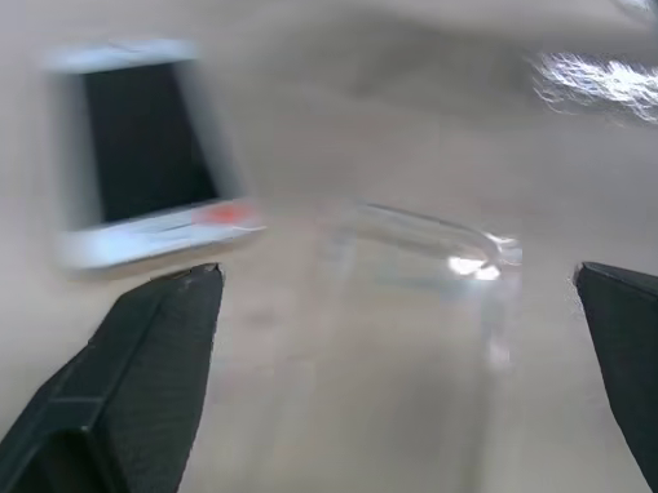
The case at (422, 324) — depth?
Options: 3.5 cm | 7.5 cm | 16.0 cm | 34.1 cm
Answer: 16.0 cm
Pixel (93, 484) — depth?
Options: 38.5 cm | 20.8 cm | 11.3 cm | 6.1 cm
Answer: 6.1 cm
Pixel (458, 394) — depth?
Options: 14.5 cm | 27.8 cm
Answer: 14.5 cm
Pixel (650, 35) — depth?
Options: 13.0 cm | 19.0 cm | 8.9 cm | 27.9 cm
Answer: 27.9 cm
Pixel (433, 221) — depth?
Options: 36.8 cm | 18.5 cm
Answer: 18.5 cm
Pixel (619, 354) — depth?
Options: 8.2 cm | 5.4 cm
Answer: 8.2 cm
